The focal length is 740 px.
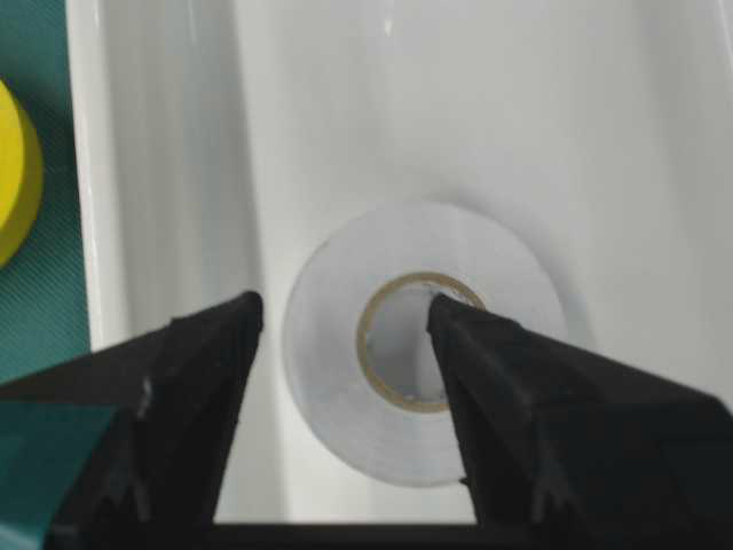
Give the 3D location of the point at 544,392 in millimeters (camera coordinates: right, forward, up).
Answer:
(23, 94, -13)

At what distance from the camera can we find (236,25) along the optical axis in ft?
0.728

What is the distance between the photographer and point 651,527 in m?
0.079

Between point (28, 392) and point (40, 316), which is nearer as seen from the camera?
point (28, 392)

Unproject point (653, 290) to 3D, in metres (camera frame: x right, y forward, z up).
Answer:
(0.089, 0.227, -0.001)

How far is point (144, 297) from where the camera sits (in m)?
0.176

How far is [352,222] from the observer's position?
7.75 inches

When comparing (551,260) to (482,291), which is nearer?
(482,291)

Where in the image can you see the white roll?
[425, 350]

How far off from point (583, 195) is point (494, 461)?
129 millimetres

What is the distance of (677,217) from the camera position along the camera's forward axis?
23.1 centimetres

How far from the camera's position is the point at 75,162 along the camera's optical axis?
21.4 cm

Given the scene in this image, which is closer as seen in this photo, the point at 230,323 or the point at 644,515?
the point at 644,515

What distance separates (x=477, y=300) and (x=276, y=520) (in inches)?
3.20

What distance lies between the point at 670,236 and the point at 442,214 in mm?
80

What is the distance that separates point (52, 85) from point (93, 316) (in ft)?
0.285

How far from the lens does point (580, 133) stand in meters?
0.232

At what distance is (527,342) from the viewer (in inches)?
4.56
